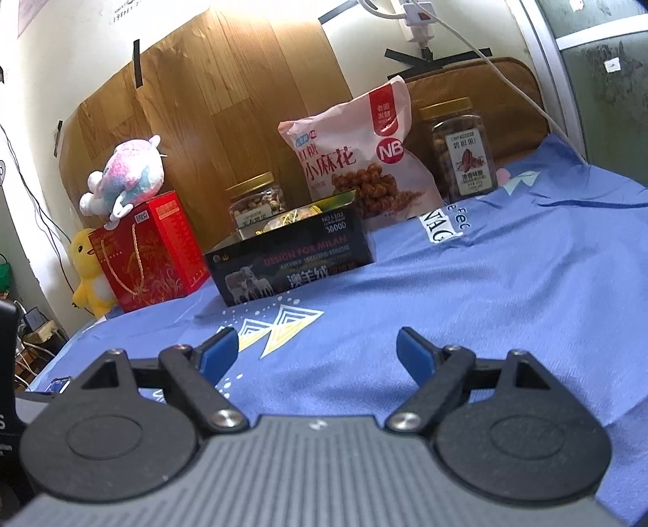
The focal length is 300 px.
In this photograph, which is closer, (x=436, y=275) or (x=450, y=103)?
(x=436, y=275)

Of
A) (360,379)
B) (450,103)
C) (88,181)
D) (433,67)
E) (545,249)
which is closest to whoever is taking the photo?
(360,379)

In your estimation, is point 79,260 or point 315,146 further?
point 79,260

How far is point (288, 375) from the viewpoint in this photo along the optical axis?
21.4 centimetres

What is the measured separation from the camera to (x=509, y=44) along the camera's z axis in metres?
0.396

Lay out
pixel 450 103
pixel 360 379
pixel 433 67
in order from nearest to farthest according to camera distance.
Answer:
pixel 360 379 → pixel 450 103 → pixel 433 67

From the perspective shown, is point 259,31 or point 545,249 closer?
point 545,249

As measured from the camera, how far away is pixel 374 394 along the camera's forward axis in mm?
171

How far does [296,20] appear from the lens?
17.13 inches

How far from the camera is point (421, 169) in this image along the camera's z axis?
17.36 inches

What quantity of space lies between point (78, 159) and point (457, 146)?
0.852m

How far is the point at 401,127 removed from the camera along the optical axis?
0.427 metres

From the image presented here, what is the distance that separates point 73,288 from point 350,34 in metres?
0.982

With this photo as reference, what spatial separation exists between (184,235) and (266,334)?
35.7 cm

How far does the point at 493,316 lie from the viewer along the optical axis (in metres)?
0.186

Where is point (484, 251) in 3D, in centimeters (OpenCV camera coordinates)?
(16.6, -0.9, 26.5)

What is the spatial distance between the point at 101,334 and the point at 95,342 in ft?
0.067

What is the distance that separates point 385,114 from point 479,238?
0.269 metres

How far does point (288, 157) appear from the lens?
54.1 centimetres

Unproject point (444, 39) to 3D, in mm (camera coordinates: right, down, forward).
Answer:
(244, -418, 418)

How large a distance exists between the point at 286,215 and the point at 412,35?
15.48 inches

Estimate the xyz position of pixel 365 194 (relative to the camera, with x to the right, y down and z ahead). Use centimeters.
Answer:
(7.8, -10.3, 45.9)

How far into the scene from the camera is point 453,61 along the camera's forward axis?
0.434 meters
